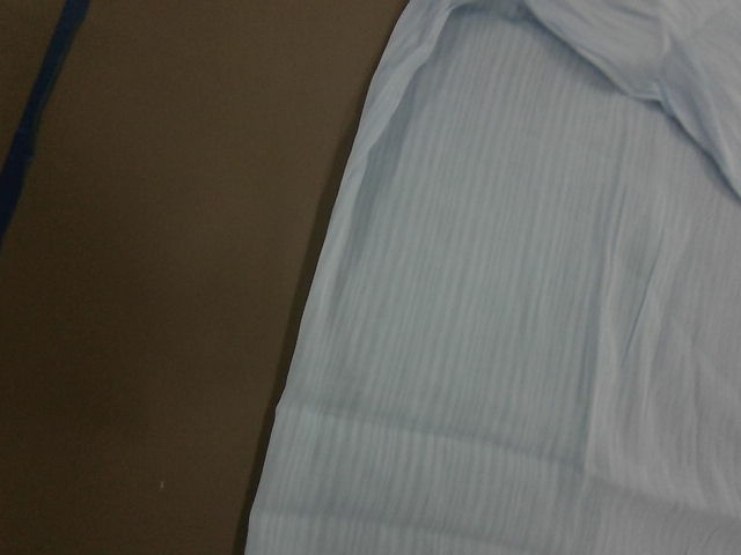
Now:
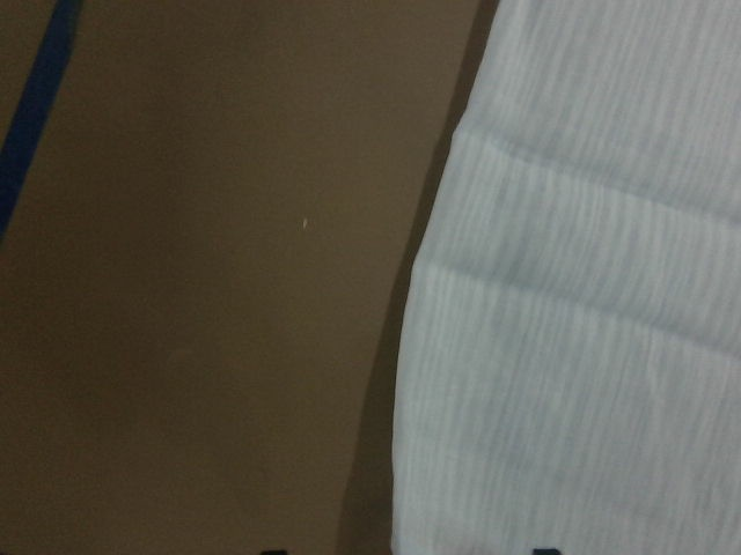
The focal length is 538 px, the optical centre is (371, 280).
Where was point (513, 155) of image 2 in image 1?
[325, 414]
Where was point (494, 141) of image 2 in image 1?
[309, 407]
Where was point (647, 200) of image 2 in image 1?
[430, 435]
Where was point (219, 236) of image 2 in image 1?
[89, 510]
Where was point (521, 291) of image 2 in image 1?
[337, 522]
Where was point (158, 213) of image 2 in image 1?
[35, 498]
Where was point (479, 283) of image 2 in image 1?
[304, 522]
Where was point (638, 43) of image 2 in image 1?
[415, 315]
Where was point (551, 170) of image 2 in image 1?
[356, 421]
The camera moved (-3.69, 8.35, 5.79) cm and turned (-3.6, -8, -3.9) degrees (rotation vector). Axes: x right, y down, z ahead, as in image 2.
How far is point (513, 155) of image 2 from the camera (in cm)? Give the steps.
Match in image 1: (325, 414)
Lens distortion: small
With the camera's turn undone = (325, 414) rotated by (3.6, 8, 3.9) degrees = (393, 377)
Disparity in y = 377 - 155 = 222 px
Pixels from centre = 377 - 280 = 97 px
Depth = (focal length × move down - pixels from centre × move ahead) / disparity = (538 × 8.35 - 97 × 5.79) / 222 = (4492.3 - 561.63) / 222 = 3930.67 / 222 = 17.7 cm
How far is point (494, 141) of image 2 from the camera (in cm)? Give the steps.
Match in image 1: (309, 407)
Lens distortion: small
With the camera's turn undone = (309, 407) rotated by (3.6, 8, 3.9) degrees = (377, 369)
Disparity in y = 369 - 141 = 228 px
Pixels from centre = 369 - 280 = 89 px
Depth = (focal length × move down - pixels from centre × move ahead) / disparity = (538 × 8.35 - 89 × 5.79) / 228 = (4492.3 - 515.31) / 228 = 3976.99 / 228 = 17.4 cm
